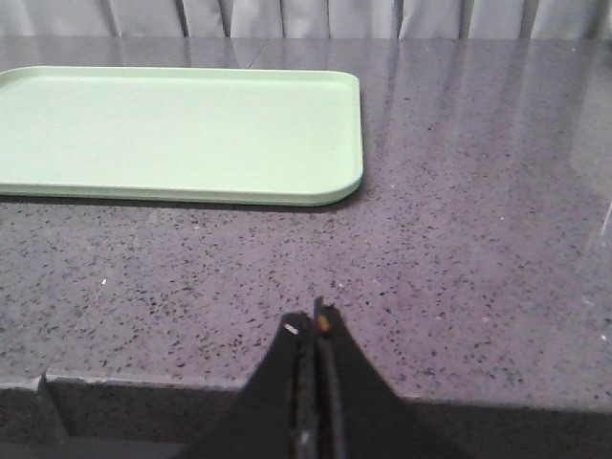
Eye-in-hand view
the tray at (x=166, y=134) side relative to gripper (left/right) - left
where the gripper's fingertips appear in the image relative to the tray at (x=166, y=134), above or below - below
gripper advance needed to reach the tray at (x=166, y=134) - 28.3cm
